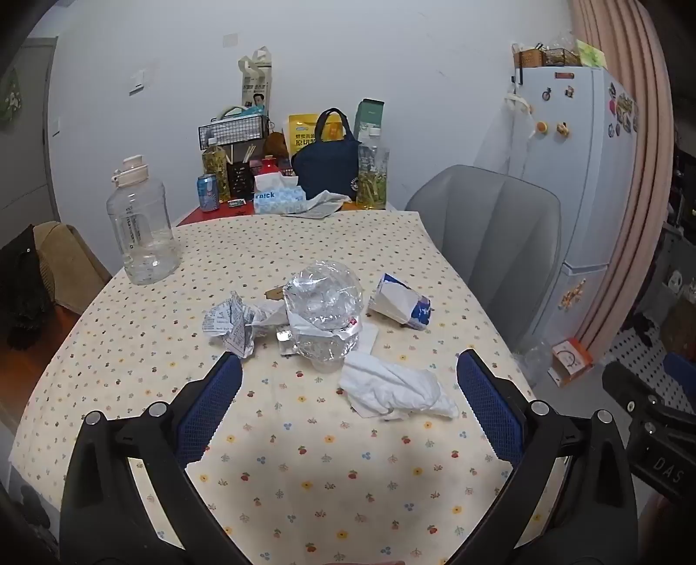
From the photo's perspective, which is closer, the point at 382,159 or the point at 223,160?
the point at 382,159

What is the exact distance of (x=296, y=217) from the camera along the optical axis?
0.650 metres

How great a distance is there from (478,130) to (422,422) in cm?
128.4

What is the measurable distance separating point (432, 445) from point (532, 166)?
124.6 cm

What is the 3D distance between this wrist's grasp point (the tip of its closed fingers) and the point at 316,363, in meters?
0.154

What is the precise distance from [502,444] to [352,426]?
6.90 inches

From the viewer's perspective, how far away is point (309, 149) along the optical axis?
28.54 inches

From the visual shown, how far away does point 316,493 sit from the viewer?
0.155 metres

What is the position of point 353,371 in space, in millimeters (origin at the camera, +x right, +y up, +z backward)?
(5, -79, -217)

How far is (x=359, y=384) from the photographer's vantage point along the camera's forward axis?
0.211 meters

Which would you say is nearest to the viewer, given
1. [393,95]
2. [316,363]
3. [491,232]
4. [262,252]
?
[316,363]

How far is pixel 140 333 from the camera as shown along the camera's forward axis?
286 millimetres

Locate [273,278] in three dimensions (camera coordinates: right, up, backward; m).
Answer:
(-0.117, -0.001, -0.415)

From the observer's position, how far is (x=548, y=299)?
946mm

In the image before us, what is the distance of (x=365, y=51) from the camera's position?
0.800 meters

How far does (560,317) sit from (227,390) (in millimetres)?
1357

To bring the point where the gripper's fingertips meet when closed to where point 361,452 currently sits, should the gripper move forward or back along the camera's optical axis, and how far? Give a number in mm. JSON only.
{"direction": "forward", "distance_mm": 58}

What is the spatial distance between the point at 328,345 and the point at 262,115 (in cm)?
90.3

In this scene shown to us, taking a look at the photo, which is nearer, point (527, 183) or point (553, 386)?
point (527, 183)

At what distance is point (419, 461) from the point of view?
0.586 ft

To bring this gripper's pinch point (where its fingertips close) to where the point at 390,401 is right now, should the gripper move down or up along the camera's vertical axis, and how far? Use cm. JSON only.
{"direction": "down", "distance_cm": 6.6}

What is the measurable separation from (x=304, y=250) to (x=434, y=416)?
375 millimetres

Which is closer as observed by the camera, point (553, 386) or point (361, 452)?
point (361, 452)

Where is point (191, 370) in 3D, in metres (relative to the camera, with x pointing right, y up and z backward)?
(-0.174, -0.103, -0.250)

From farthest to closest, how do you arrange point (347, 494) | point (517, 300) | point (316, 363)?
point (517, 300), point (316, 363), point (347, 494)

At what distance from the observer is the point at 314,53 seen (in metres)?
0.785

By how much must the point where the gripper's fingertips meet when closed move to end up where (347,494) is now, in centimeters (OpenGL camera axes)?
(0.0, -13.1, -2.5)
